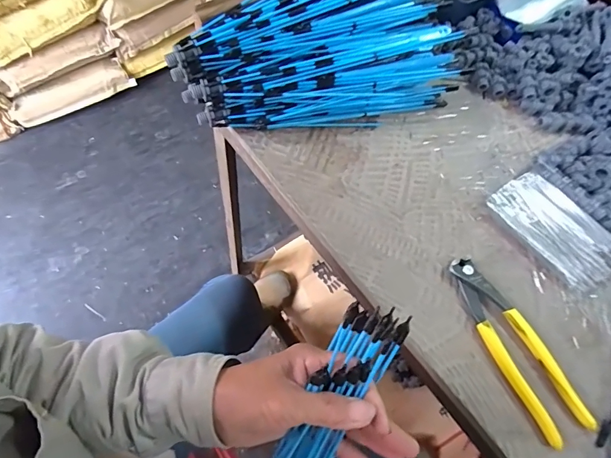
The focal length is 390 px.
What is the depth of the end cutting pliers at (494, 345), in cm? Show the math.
Edge pixels: (449, 269), (563, 442)
Real span across the view ≈ 19.1 cm
Span in the image = sqrt((563 - 449)^2 + (442 - 269)^2) = 207 px
Distance from the camera = focal length * real span / span in the image = 390 * 19.1 / 207 = 36.0 cm
